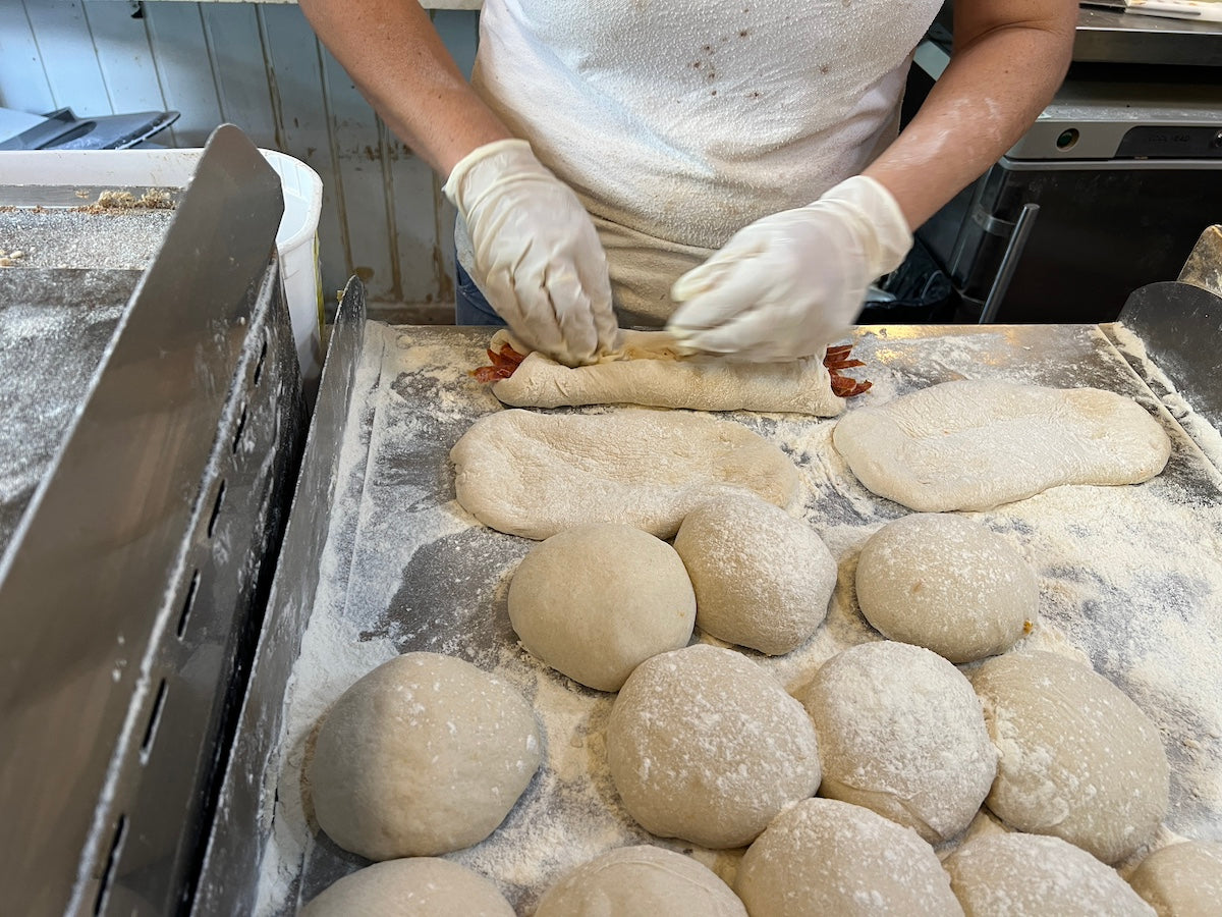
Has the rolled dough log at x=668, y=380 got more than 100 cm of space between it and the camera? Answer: No.
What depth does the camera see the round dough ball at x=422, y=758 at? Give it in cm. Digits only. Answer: 60.9
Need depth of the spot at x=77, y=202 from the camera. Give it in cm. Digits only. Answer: 86.8
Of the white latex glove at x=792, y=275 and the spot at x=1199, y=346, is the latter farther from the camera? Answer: Yes.
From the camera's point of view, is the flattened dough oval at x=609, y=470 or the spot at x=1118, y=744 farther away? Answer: flattened dough oval at x=609, y=470
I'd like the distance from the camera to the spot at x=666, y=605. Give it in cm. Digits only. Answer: 69.2
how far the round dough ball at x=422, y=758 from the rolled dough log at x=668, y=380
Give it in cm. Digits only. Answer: 36.8
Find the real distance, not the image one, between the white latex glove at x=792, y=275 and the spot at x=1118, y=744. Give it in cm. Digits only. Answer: 35.9
